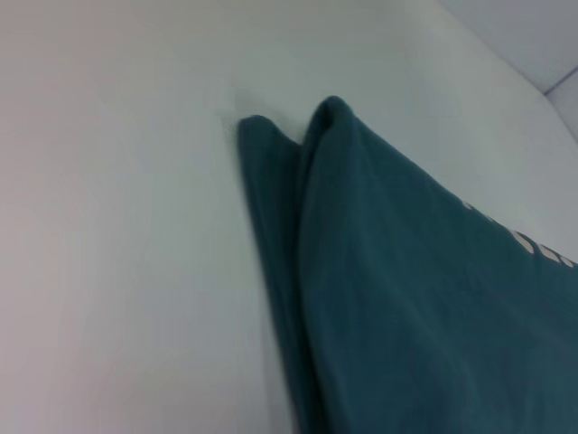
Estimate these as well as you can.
> What's the camera depth reading for the spot at x=198, y=98? Use millimetres. Digits only.
318
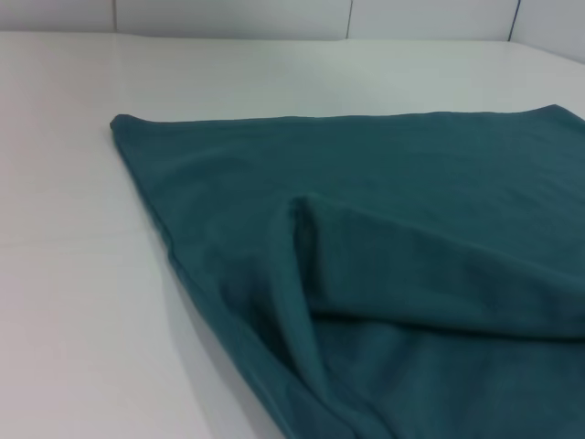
> What's the camera depth reading for the spot at x=218, y=194? Use millimetres. Digits only.
412
